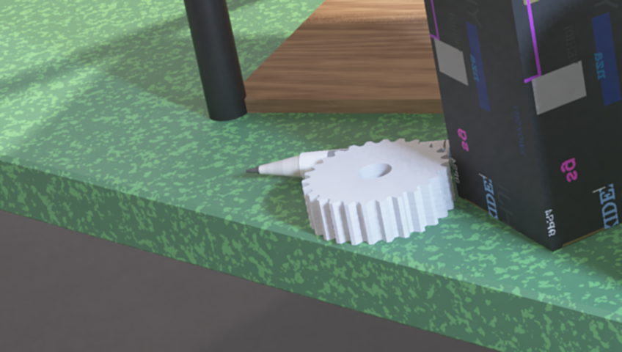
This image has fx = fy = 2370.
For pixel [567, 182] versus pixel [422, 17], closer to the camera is pixel [567, 182].
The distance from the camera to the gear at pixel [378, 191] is eighty-nine centimetres.
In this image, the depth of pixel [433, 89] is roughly one hundred centimetres.
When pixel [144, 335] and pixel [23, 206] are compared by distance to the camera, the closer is pixel [23, 206].
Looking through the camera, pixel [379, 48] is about one hundred five centimetres away.
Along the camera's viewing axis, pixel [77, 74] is one hundred eleven centimetres out.
